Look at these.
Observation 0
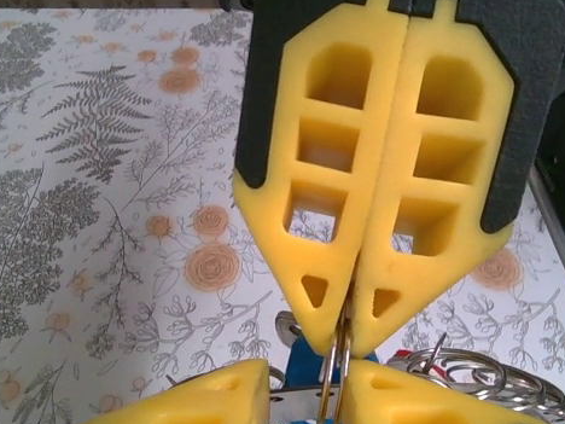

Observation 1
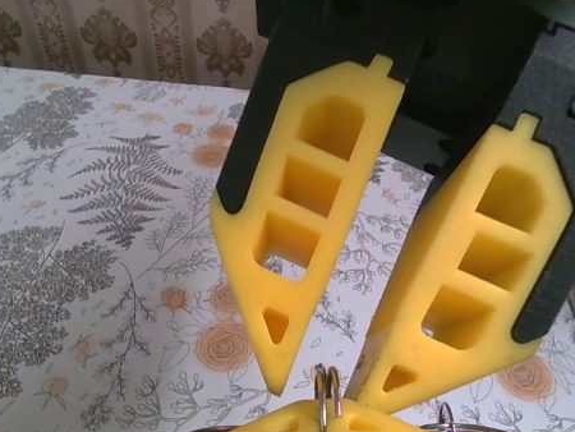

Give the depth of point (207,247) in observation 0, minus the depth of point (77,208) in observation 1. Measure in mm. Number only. -80
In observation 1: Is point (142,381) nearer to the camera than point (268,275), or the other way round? point (268,275)
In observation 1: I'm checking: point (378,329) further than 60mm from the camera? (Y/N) Y
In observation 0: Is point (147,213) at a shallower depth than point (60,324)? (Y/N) N
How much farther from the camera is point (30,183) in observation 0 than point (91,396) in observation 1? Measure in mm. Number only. 84
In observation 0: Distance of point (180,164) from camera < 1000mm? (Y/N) Y
